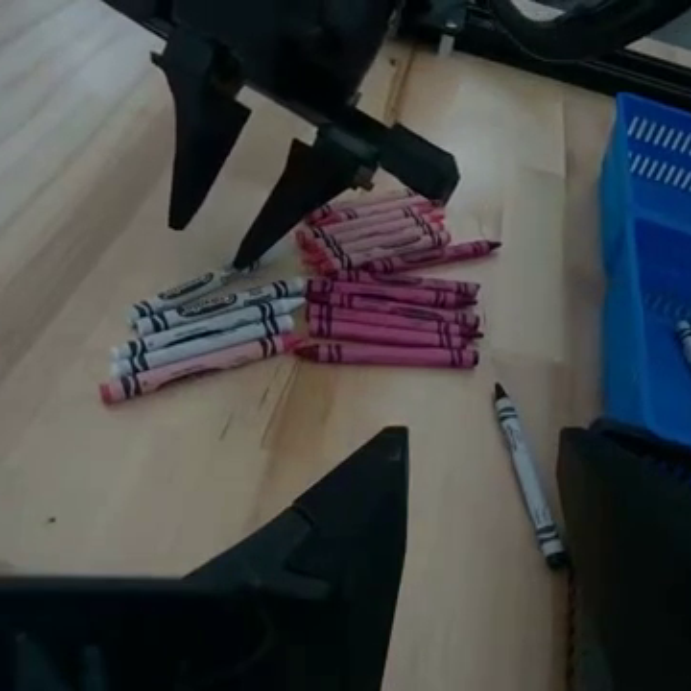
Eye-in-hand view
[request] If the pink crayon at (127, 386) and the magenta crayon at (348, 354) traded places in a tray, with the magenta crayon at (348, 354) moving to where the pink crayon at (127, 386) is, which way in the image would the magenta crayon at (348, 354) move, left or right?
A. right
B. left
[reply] B. left
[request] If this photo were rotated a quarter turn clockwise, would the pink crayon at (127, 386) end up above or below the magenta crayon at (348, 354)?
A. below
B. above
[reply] B. above
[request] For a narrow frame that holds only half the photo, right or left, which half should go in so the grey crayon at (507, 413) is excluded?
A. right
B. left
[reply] B. left
